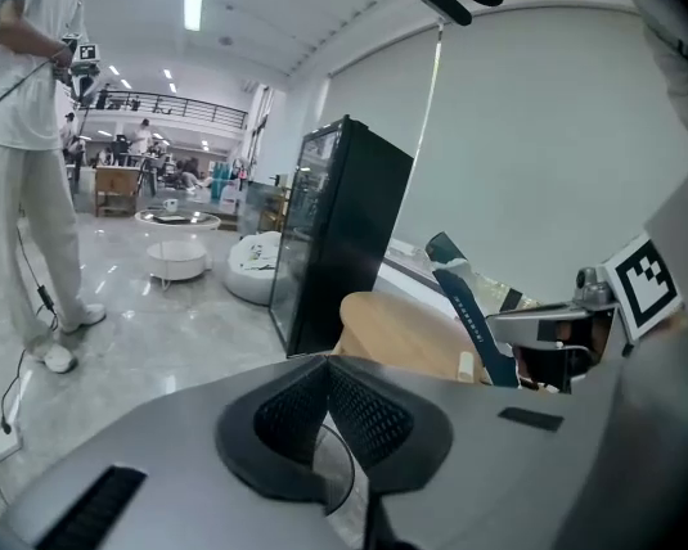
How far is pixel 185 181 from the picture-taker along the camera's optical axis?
399.2cm

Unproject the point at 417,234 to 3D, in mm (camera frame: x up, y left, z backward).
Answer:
(258, -476, -1214)

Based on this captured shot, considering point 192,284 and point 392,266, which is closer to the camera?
point 192,284

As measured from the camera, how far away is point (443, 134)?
40.23 inches

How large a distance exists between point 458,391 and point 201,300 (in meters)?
1.362

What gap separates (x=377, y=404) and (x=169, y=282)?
1539 millimetres

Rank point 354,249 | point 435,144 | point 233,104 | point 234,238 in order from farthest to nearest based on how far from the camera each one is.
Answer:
point 233,104 → point 234,238 → point 435,144 → point 354,249

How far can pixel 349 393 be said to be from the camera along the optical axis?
0.090 metres

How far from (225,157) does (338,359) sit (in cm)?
685.7

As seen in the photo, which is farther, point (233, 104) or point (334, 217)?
point (233, 104)

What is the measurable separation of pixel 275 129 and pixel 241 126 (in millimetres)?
3041

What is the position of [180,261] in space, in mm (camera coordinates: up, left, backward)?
(77, 1061, -1021)

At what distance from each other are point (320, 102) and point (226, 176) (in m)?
2.989

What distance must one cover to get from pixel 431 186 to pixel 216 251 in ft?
6.765

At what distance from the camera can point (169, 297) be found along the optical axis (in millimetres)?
937

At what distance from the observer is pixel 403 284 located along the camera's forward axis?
47.47 inches

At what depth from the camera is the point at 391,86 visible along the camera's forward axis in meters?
1.272

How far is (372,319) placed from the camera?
582 millimetres

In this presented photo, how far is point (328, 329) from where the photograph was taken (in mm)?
941

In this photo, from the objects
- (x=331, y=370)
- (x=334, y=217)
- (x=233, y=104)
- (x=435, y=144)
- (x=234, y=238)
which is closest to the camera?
(x=331, y=370)

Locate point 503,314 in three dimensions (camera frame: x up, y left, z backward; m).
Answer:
(-0.040, -0.158, -0.165)

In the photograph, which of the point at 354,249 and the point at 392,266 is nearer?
the point at 354,249

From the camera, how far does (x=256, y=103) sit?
4295 mm
